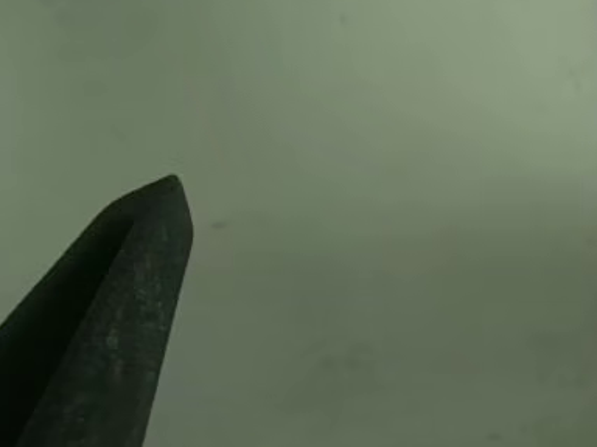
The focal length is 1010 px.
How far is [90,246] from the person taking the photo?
10.8cm

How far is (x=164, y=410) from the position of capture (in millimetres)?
165

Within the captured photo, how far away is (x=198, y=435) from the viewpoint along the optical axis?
6.43 inches

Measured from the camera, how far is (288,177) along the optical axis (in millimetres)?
159

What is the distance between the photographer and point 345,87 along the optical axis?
6.14 inches

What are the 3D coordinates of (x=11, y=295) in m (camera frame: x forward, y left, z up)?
(0.170, 0.044, -0.012)

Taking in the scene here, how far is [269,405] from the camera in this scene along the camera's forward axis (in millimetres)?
161

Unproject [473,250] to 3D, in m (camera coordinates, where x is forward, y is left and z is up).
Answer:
(0.152, -0.027, -0.004)

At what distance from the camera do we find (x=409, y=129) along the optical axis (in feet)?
0.505

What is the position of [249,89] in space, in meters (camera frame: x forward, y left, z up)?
(0.160, 0.007, 0.021)

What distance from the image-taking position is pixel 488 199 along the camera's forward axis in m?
0.151

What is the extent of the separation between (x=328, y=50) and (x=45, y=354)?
0.078 meters

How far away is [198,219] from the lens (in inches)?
6.39
